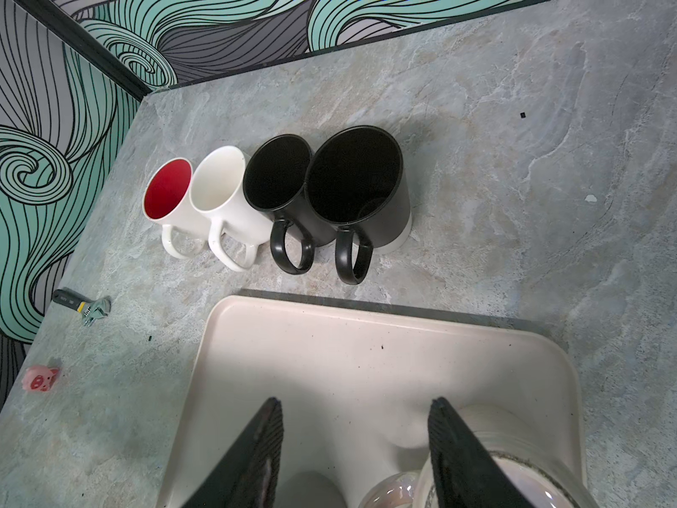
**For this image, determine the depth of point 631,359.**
About 20.6 centimetres from the camera.

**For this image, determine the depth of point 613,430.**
About 19.9 centimetres from the camera.

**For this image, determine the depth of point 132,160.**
About 59.2 centimetres from the camera.

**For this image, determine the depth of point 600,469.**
About 19.6 centimetres from the camera.

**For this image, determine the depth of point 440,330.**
About 26.3 centimetres from the camera.

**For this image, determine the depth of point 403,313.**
About 28.5 centimetres from the camera.

